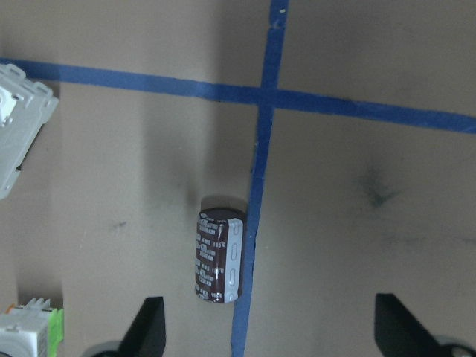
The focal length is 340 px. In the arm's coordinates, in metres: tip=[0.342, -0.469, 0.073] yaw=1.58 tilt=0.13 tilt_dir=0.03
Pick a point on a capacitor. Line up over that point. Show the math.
Capacitor: pixel (220, 226)
Spot straight below the gripper: (258, 242)
Error right in the image ≈ -0.023 m
Error up in the image ≈ 0.022 m
Image right, in the arm's axes = (cos(yaw), sin(yaw)) = (cos(1.58), sin(1.58)) = (-0.009, 1.000)
Image up, in the arm's axes = (-sin(yaw), cos(yaw)) = (-1.000, -0.009)
Move = error right * image right + error up * image up = -0.023 * (-0.009, 1.000) + 0.022 * (-1.000, -0.009) = (-0.022, -0.023) m
Target = tip + move = (0.342, -0.469) + (-0.022, -0.023) = (0.320, -0.492) m
Distance to move = sqrt((-0.022)^2 + (-0.023)^2) = 0.032 m
Lined up to begin with (within 0.02 m)? 0.032 >= 0.02, so no
